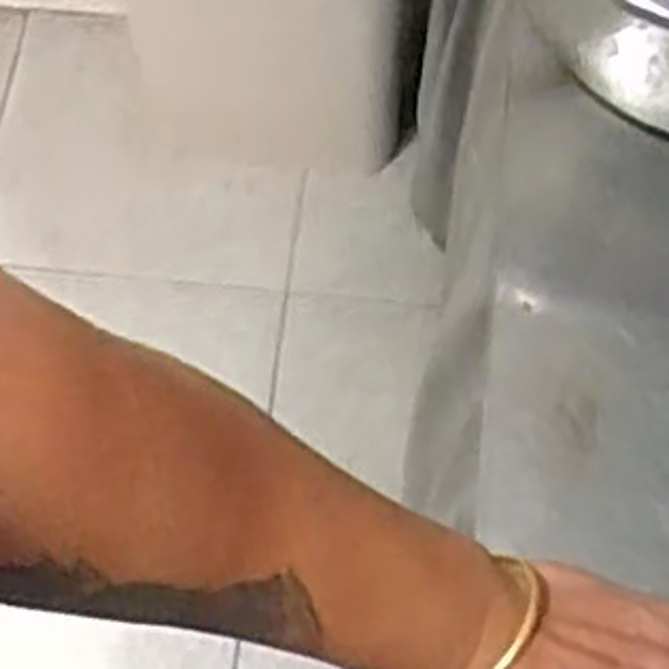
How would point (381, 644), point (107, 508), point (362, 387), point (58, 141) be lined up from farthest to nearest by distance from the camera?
point (58, 141) > point (362, 387) > point (381, 644) > point (107, 508)

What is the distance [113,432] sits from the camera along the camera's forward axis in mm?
327

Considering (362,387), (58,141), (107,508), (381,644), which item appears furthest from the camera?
(58,141)

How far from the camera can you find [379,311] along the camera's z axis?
4.965 feet

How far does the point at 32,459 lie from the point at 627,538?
284 mm

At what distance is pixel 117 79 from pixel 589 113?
1.198 m

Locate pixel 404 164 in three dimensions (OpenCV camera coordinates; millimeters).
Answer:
(87, -209, 1586)

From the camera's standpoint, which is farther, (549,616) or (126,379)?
(549,616)

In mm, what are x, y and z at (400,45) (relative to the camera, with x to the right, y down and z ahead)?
(77, -338, 1522)

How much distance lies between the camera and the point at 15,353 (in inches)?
12.00

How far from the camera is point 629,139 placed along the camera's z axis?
614mm

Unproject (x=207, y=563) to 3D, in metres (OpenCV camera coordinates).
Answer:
(-0.037, 0.067, 0.361)

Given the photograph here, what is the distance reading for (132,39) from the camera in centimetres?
169.2

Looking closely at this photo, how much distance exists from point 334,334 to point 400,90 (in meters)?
0.304

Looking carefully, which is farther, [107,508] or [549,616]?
[549,616]

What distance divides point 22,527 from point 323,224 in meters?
1.290

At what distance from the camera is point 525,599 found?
17.73 inches

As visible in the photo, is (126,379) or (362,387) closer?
(126,379)

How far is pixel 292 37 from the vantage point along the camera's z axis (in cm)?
162.0

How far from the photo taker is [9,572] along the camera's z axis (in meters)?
0.332

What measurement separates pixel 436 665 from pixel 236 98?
1.337 m

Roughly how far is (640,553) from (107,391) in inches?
10.50

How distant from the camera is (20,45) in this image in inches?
68.07
